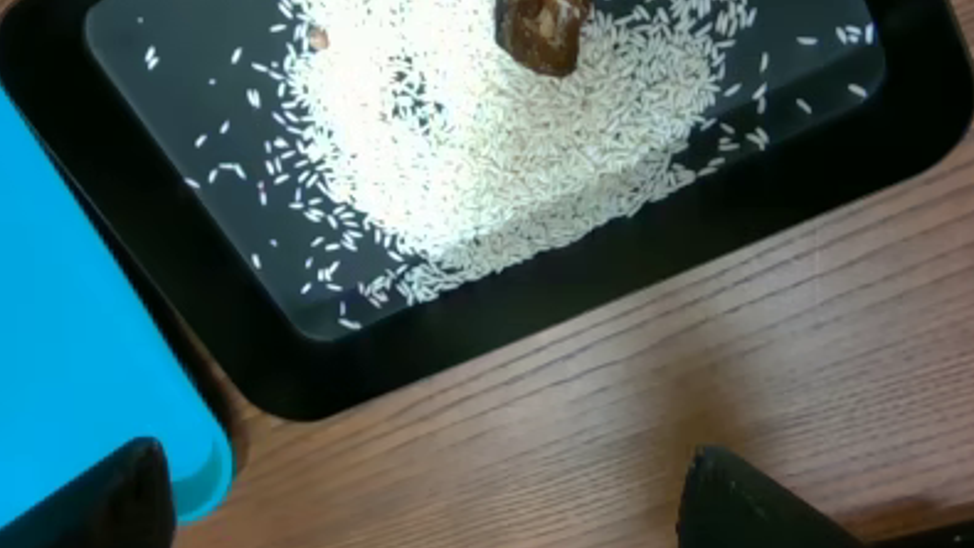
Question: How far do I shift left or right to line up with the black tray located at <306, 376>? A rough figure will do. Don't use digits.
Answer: Five centimetres to the left.

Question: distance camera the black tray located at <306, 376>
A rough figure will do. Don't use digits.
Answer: Thirty-three centimetres.

